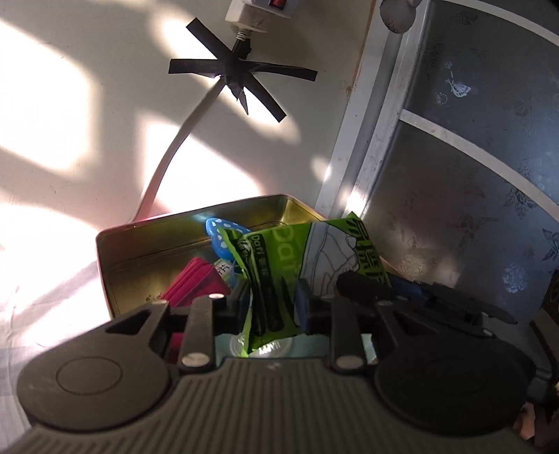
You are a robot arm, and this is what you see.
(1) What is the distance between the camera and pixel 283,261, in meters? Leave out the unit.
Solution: 0.155
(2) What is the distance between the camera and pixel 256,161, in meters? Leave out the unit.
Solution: 0.401
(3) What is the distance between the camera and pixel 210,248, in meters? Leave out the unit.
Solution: 0.368
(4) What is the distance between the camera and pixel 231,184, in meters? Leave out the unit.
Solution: 0.397
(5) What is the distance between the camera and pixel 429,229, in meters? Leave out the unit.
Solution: 0.420
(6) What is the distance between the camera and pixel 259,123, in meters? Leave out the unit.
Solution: 0.362
